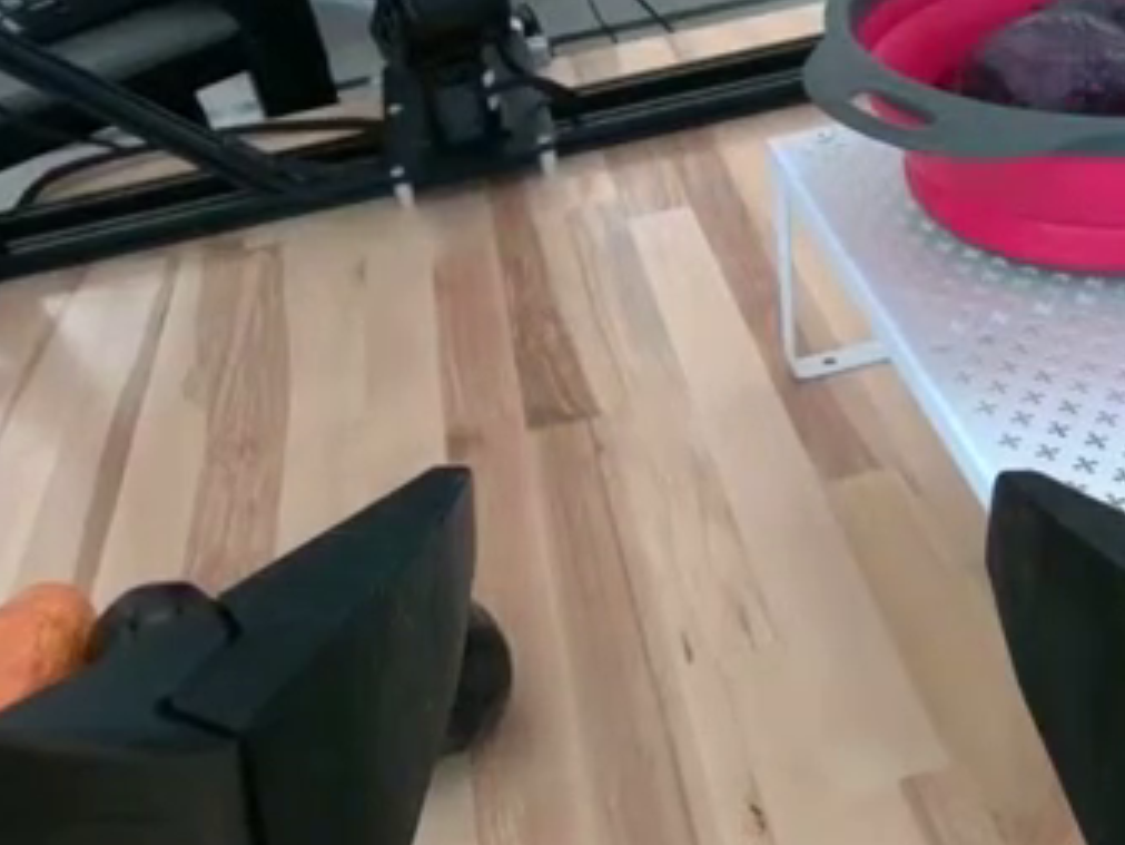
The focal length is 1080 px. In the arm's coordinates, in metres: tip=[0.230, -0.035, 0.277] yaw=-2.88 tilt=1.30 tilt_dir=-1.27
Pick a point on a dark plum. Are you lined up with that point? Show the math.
Dark plum: pixel (1083, 55)
Where the gripper would land if it went straight down: below the picture
Gap right in the picture ~ 0.123 m
Gap up in the picture ~ 0.253 m
Picture right, in the arm's axes = (cos(yaw), sin(yaw)) = (cos(-2.88), sin(-2.88)) = (-0.966, -0.259)
Picture up, in the arm's axes = (-sin(yaw), cos(yaw)) = (0.259, -0.966)
Move = gap right * picture right + gap up * picture up = 0.123 * (-0.966, -0.259) + 0.253 * (0.259, -0.966) = (-0.053, -0.276) m
Goal = tip + move = (0.230, -0.035) + (-0.053, -0.276) = (0.177, -0.311) m
Distance to move = sqrt((-0.053)**2 + (-0.276)**2) = 0.281 m
Lined up (within 0.02 m)? 0.281 >= 0.02, so no
